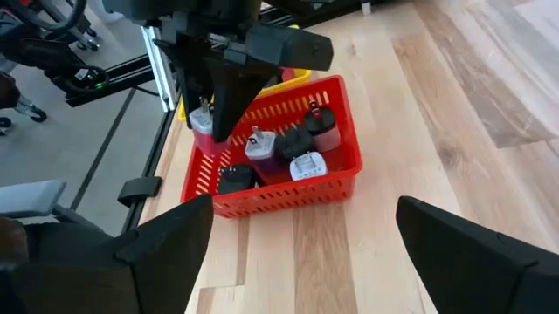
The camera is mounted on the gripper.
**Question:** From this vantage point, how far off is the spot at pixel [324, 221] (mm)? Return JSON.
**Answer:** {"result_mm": 248}

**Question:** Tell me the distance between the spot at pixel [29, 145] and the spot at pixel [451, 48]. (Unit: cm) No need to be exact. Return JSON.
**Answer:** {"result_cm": 338}

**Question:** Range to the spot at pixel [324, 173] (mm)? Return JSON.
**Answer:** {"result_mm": 233}

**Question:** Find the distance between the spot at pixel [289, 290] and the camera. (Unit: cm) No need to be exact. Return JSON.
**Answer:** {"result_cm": 22}

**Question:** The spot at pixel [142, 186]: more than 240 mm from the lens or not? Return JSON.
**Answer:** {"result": true}

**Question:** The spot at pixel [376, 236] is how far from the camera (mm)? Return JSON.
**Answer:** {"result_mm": 225}

